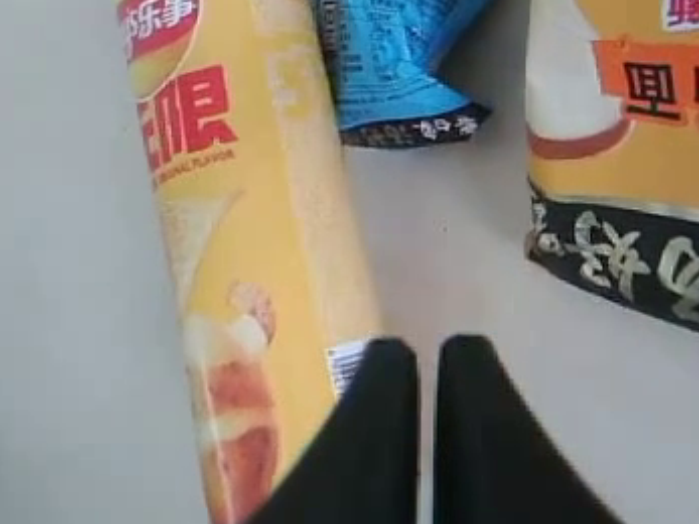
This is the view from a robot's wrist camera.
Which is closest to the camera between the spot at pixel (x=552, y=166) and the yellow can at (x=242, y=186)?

spot at pixel (x=552, y=166)

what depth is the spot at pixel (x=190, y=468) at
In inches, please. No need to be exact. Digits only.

17

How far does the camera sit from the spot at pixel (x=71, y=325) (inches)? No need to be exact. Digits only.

20

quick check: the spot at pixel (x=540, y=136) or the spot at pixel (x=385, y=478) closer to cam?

spot at pixel (x=385, y=478)

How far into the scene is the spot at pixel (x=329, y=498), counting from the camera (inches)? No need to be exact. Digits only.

3

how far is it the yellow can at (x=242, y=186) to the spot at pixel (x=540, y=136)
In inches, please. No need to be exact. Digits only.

4

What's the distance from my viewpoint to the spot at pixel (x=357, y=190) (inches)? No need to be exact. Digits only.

15

